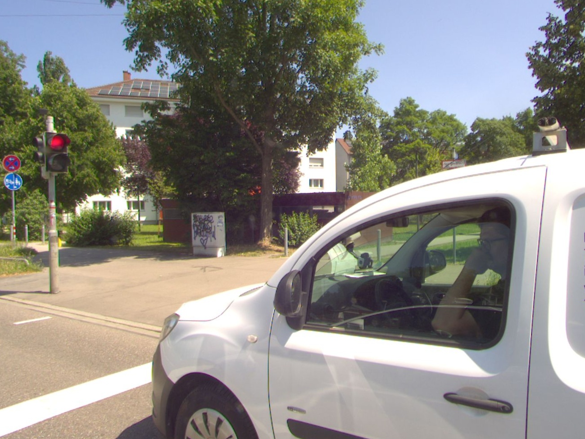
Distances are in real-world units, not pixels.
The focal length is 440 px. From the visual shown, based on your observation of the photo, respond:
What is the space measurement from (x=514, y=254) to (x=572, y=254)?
0.25 metres

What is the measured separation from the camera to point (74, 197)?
31.1m

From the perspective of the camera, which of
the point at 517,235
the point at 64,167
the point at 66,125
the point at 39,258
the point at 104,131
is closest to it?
the point at 517,235

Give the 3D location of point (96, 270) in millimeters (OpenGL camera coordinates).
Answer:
(-5004, -1260, -11646)

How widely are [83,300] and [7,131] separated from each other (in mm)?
30790

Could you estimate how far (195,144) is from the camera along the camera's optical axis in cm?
1637

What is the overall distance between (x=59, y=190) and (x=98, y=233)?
11.8 meters

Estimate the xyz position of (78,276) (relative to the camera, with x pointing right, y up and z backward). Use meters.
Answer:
(-5.03, -1.30, -10.74)

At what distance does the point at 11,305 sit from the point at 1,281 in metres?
3.06

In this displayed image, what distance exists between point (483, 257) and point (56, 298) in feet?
28.0

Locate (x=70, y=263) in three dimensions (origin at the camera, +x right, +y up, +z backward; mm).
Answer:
(-6328, -1224, -13079)

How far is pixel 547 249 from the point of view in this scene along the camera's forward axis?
1485 mm

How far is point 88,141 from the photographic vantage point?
101 ft

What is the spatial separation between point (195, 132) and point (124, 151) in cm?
1711

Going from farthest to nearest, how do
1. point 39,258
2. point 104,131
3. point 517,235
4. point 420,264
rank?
point 104,131
point 39,258
point 420,264
point 517,235

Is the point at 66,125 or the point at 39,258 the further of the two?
the point at 66,125

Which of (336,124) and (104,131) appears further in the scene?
(104,131)

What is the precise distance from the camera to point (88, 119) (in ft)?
104

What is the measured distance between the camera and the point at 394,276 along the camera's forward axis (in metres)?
3.33

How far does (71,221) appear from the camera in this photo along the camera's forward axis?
67.2 feet

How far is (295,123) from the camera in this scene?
53.5ft

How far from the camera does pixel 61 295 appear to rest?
8.67 m

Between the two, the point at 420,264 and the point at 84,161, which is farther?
the point at 84,161
